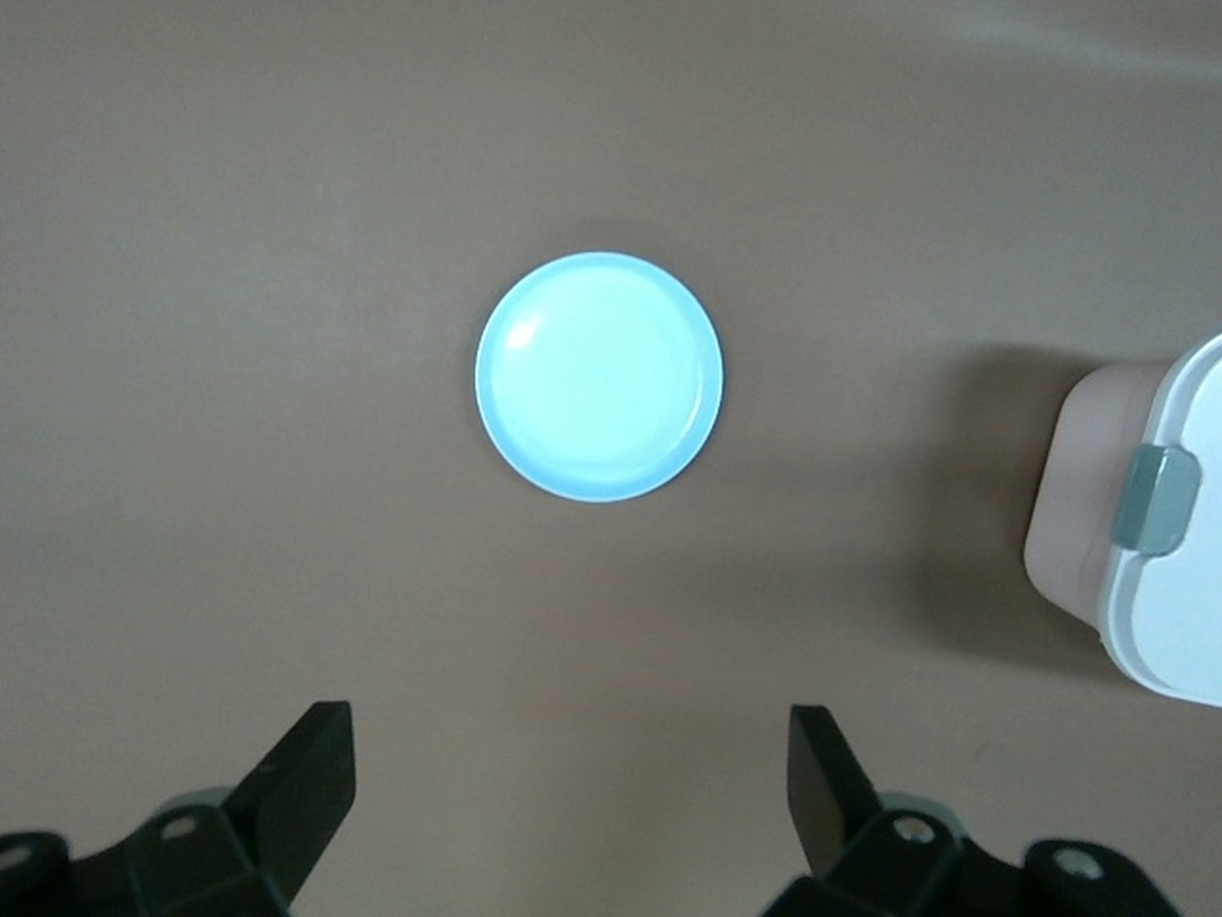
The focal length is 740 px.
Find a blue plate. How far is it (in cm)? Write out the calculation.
Location: (600, 377)
Endpoints: (599, 253), (599, 503)
Apparent size = 503 - 253 = 250 px
Actual size ~ 18.9 cm
Distance from the camera = focal length * actual size / apparent size = 740 * 18.9 / 250 = 55.9 cm
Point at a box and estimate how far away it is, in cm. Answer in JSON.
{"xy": [1165, 537], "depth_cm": 44.3}
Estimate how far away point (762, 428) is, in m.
0.586
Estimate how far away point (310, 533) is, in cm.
58.4
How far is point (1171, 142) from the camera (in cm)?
56.8
